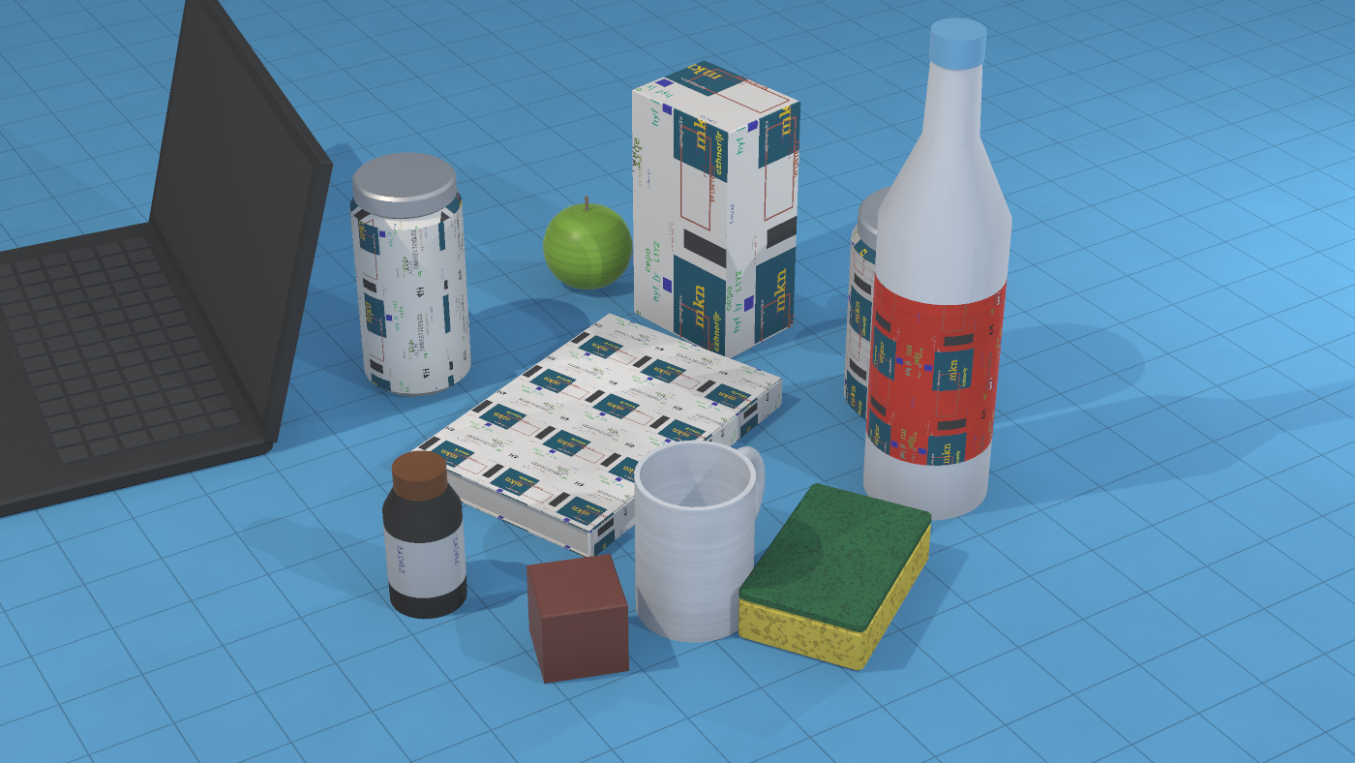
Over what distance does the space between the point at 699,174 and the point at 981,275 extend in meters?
0.25

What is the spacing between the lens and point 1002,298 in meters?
1.29

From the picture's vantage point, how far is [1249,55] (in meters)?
1.91

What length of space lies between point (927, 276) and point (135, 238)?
25.07 inches

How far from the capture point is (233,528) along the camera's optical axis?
133.8 centimetres

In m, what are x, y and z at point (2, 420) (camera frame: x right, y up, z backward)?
(-0.425, -0.025, -1.413)

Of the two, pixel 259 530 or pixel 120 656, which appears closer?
pixel 120 656

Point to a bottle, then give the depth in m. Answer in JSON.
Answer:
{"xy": [939, 298], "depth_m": 1.263}

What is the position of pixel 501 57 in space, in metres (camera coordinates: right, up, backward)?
(-0.149, 0.274, -1.900)

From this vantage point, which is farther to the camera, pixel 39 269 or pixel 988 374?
pixel 39 269

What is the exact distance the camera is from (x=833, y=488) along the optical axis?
4.315ft

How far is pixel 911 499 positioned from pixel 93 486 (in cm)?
49.4

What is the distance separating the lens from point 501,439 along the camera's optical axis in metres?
1.38

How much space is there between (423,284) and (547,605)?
29.0 cm

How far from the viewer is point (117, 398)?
1.43 meters

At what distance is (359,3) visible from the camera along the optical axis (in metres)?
2.00

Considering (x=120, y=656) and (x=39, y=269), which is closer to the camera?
(x=120, y=656)

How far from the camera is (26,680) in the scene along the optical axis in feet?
4.01
